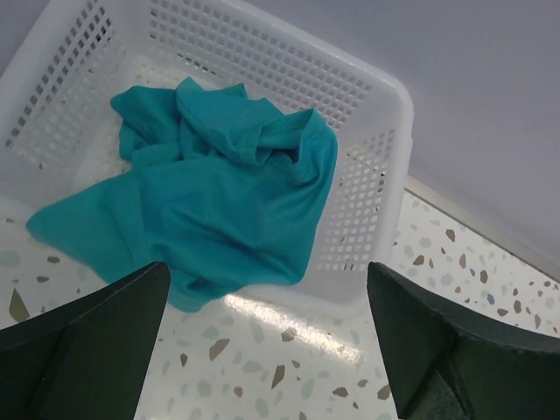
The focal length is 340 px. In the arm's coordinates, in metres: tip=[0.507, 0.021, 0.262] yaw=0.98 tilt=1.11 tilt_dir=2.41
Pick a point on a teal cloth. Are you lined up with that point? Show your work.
Teal cloth: at (220, 199)
Where the gripper would land, going straight down: (229, 280)
Error right in the image ≈ -0.006 m
Error up in the image ≈ 0.070 m
Image right, in the arm's axes = (cos(yaw), sin(yaw)) = (cos(0.98), sin(0.98)) = (0.557, 0.830)
Image up, in the arm's axes = (-sin(yaw), cos(yaw)) = (-0.830, 0.557)
Move = error right × image right + error up × image up = -0.006 × (0.557, 0.830) + 0.070 × (-0.830, 0.557) = (-0.061, 0.034) m
Target = tip + move = (0.507, 0.021) + (-0.061, 0.034) = (0.446, 0.055) m
Length of the move = √((-0.061)² + 0.034²) = 0.070 m
Lined up (within 0.02 m)? 0.070 ≥ 0.02, so no
